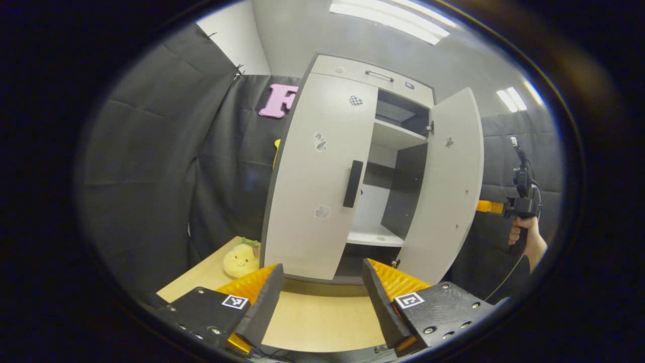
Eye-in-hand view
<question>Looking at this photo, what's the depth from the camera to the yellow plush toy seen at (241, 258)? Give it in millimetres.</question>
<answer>about 553 millimetres</answer>
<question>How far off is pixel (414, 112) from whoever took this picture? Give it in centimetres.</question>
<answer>about 60.6 centimetres</answer>
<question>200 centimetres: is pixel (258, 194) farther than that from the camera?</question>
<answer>no</answer>
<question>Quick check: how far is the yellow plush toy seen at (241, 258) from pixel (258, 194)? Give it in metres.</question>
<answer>about 0.533 metres</answer>
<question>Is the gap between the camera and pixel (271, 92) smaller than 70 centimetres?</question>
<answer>no</answer>
